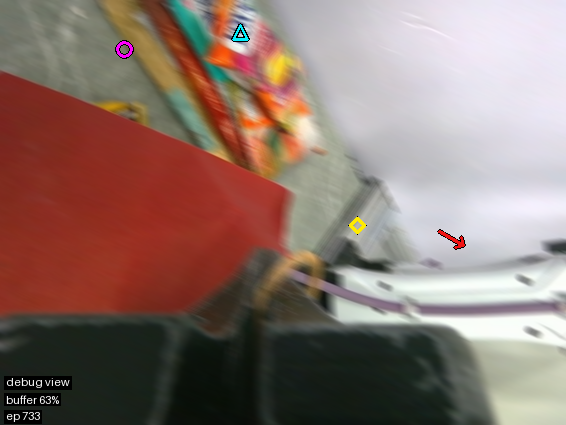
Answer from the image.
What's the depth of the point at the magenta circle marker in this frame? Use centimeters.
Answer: about 41.5 centimeters
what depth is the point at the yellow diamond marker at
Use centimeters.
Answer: about 69.2 centimeters
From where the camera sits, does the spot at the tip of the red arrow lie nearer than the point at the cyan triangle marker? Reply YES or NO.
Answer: NO
